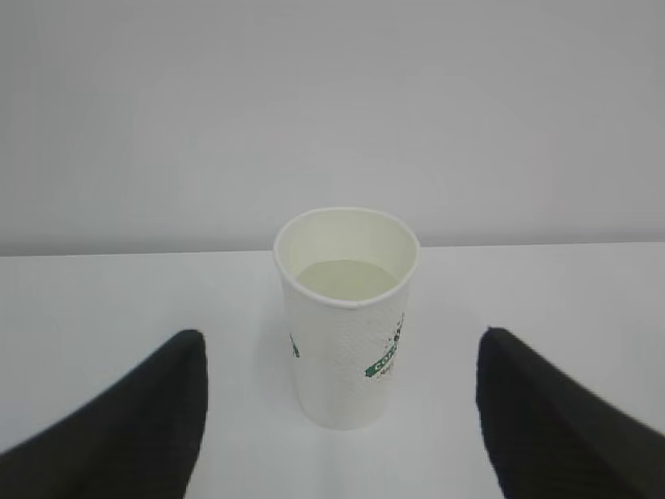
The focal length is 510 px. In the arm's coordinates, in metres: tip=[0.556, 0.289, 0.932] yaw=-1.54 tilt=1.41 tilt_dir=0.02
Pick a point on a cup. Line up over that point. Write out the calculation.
Cup: at (349, 311)
Where the gripper would land: below the picture
Error right in the picture ≈ 0.007 m
Error up in the picture ≈ 0.099 m
Picture right, in the arm's axes = (cos(yaw), sin(yaw)) = (cos(-1.54), sin(-1.54)) = (0.031, -1.000)
Picture up, in the arm's axes = (-sin(yaw), cos(yaw)) = (1.000, 0.031)
Move = error right × picture right + error up × picture up = 0.007 × (0.031, -1.000) + 0.099 × (1.000, 0.031) = (0.099, -0.004) m
Target = tip + move = (0.556, 0.289) + (0.099, -0.004) = (0.655, 0.285) m
Distance to move = √(0.099² + (-0.004)²) = 0.099 m
Lined up before the move (within 0.02 m)? 0.099 ≥ 0.02, so no
